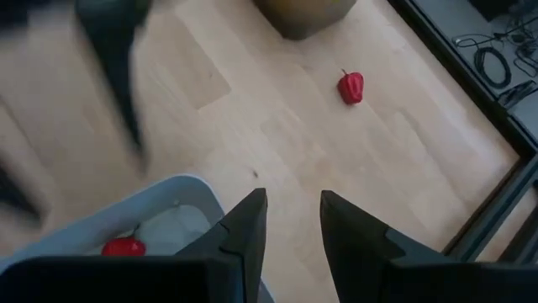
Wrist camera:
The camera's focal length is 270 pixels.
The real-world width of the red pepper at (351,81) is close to three centimetres.
